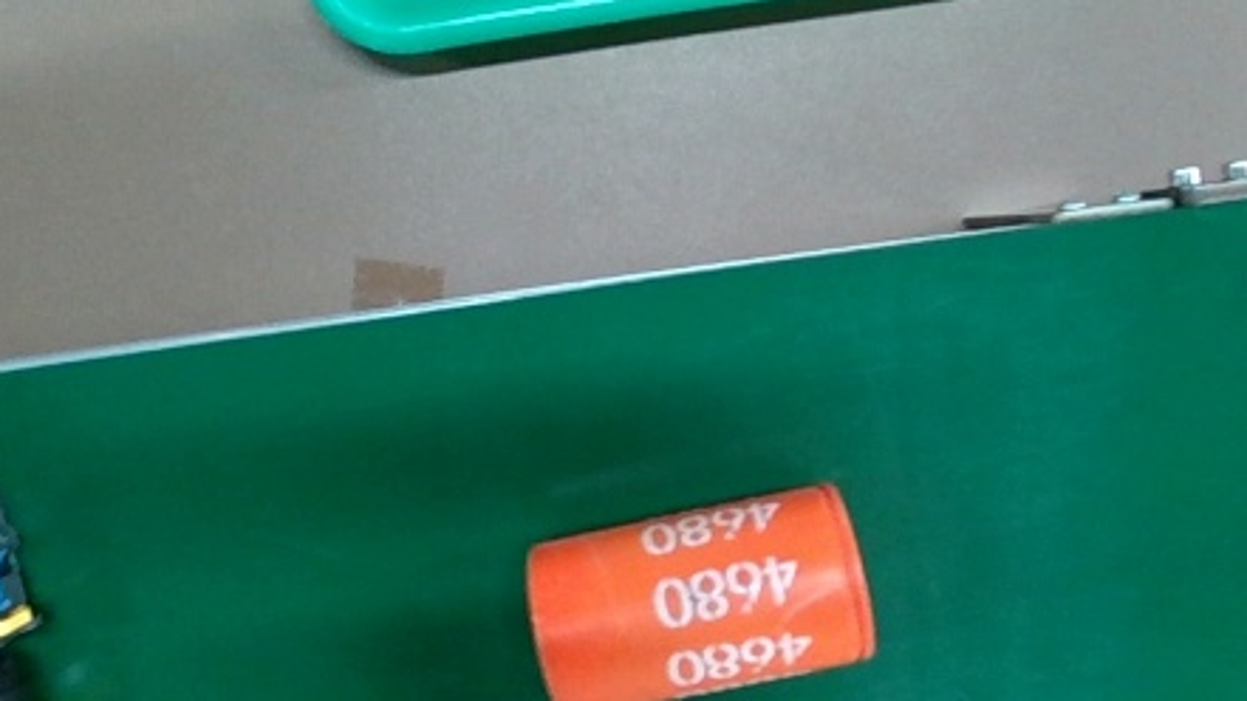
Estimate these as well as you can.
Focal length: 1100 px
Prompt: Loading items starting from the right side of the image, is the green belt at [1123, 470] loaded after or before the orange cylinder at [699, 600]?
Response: Before

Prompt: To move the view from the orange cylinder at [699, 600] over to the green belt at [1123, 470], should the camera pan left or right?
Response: Right

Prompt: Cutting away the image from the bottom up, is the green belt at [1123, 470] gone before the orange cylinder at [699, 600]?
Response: No

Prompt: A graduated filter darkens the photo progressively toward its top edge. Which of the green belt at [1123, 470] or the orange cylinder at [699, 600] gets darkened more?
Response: The green belt

